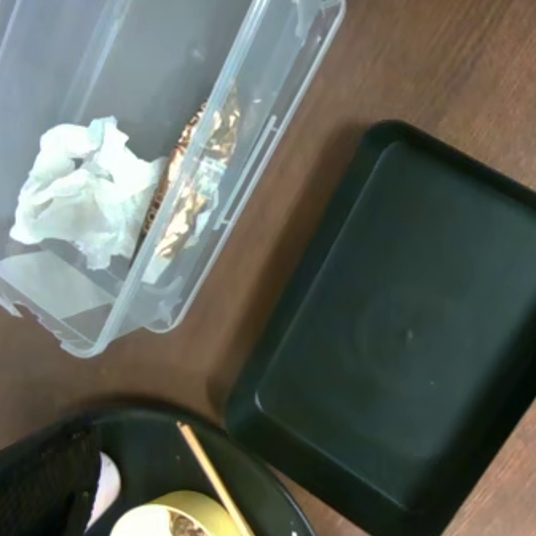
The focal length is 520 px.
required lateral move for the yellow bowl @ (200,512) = left
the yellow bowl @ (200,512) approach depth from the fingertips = 22.3cm
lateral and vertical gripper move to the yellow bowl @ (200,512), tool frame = left: 11.9cm, down: 29.7cm
